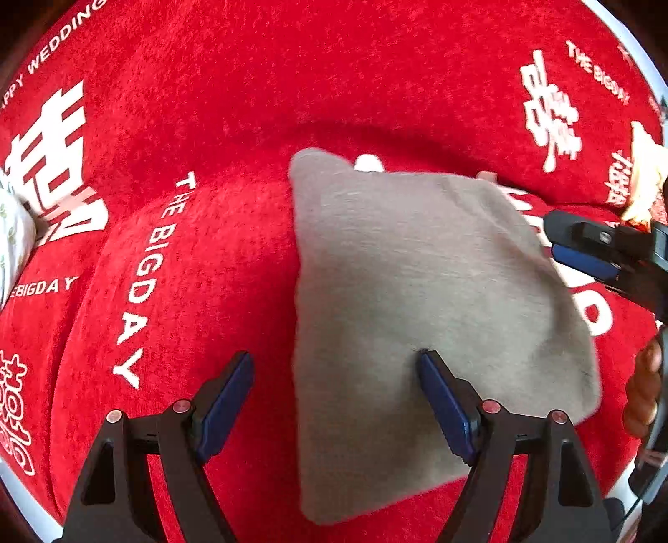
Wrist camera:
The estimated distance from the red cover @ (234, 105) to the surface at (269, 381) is 0.281 metres.
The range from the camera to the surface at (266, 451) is 0.123 metres.
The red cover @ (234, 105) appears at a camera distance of 0.220 metres.
